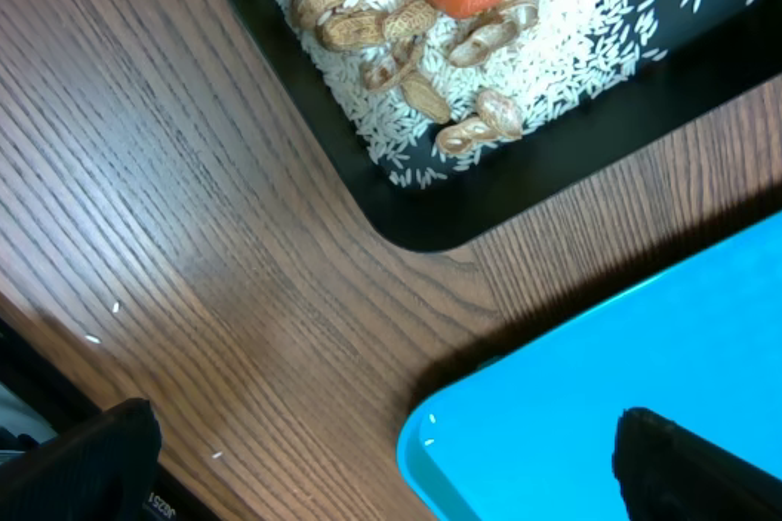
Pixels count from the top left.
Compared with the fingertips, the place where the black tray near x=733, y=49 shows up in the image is higher.
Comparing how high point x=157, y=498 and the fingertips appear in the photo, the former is lower.
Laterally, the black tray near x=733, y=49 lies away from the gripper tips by 12.4 cm right.
